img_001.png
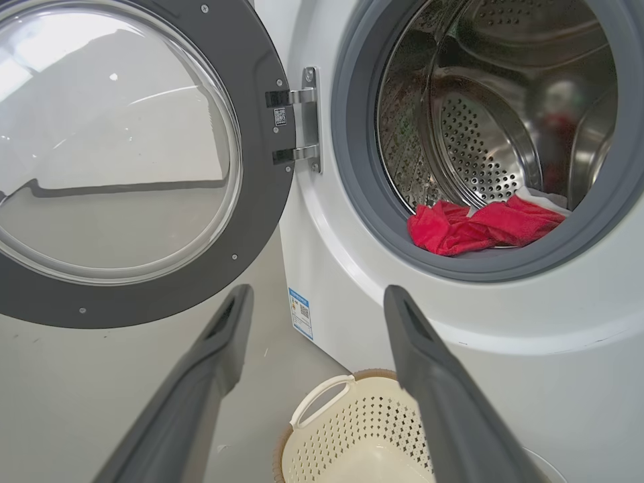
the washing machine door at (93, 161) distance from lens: 37 centimeters
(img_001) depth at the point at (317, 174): 54 centimeters
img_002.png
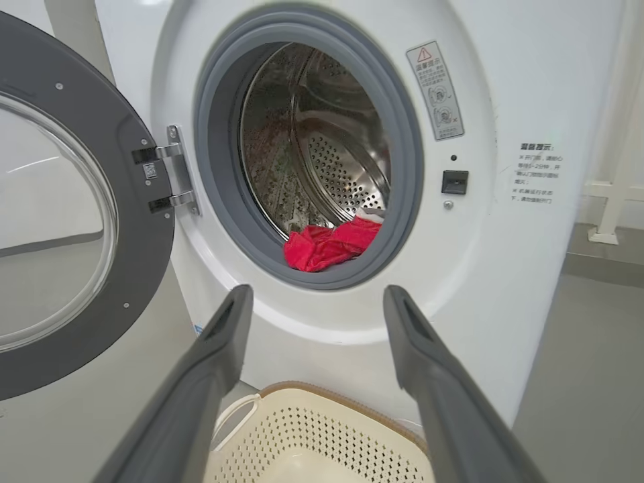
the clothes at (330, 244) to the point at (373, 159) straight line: 32 centimeters
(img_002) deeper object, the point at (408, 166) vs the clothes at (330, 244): the clothes at (330, 244)
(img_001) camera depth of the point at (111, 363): 71 centimeters
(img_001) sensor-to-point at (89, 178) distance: 37 centimeters
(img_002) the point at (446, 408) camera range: 6 centimeters
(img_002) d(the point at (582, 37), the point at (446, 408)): 28 centimeters
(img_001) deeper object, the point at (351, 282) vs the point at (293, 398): the point at (293, 398)
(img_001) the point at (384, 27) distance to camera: 40 centimeters
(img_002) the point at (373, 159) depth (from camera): 77 centimeters
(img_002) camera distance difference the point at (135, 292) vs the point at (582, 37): 27 centimeters
